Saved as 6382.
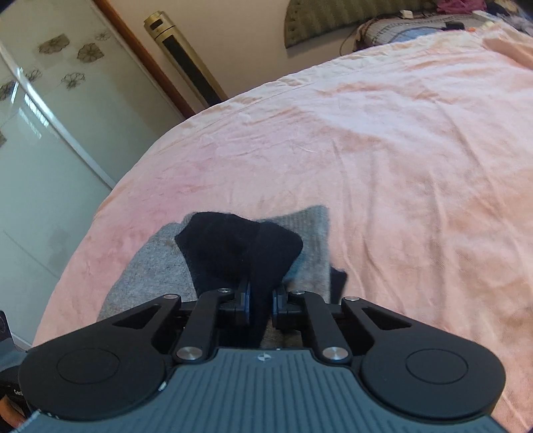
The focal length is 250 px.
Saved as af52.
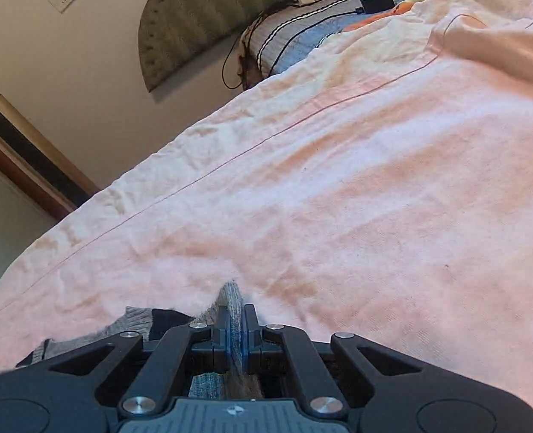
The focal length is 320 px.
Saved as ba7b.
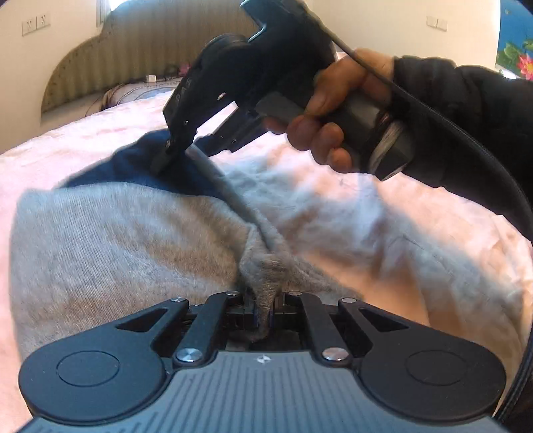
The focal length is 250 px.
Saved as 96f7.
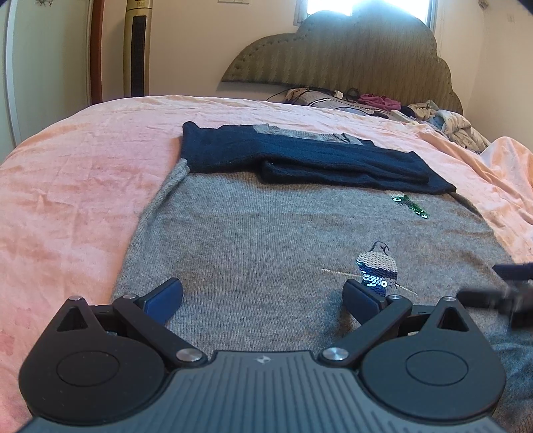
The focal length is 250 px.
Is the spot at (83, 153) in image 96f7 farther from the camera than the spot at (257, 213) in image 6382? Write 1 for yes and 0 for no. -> 1
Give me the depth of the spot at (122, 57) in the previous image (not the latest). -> 98.4 cm.
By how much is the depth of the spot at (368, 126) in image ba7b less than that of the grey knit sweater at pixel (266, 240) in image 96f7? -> 3.2 cm.
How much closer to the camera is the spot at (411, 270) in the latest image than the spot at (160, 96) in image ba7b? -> 47.1 cm.
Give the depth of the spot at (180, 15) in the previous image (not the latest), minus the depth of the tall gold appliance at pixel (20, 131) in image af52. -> 20.2 cm.
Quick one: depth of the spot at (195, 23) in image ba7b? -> 114.1 cm.
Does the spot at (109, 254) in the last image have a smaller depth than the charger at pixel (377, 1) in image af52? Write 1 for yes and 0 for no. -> 1
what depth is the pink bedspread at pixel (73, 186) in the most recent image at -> 21.4 cm.
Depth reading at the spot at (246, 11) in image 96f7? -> 99.8 cm.
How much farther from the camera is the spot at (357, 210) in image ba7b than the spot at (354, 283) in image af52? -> 9.8 cm.
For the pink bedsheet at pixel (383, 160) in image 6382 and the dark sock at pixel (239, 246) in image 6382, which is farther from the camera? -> The pink bedsheet.
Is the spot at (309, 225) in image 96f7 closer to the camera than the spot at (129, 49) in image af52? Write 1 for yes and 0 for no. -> 1
